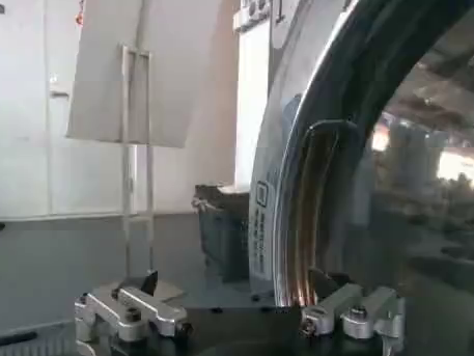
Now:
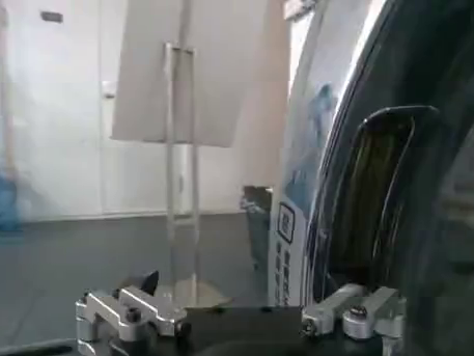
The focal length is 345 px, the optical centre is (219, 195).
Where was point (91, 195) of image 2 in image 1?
[37, 195]
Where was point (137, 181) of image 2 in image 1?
[86, 180]
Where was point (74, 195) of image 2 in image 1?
[17, 195]
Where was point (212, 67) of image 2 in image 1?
[166, 72]
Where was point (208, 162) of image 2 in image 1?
[161, 162]
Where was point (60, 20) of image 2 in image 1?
[2, 11]
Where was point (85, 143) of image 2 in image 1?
[30, 141]
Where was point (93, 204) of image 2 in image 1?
[39, 205]
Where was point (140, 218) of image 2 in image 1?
[89, 218]
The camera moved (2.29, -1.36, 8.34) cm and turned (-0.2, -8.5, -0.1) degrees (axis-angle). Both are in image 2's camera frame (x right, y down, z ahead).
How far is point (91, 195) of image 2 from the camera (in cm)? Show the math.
Match in image 1: (37, 195)
Lens distortion: small
Without the rotation = (37, 195) rotated by (0.2, 8.5, 0.1) degrees = (98, 194)
Disparity in x = 98 - 91 = 7 px, too small to triangulate
Estimated depth ~ 313.8 cm
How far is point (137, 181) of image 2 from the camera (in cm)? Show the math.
Match in image 1: (86, 180)
Lens distortion: small
Without the rotation = (86, 180) rotated by (0.2, 8.5, 0.1) degrees = (142, 179)
Disparity in x = 142 - 137 = 5 px, too small to triangulate
Estimated depth ~ 319.7 cm
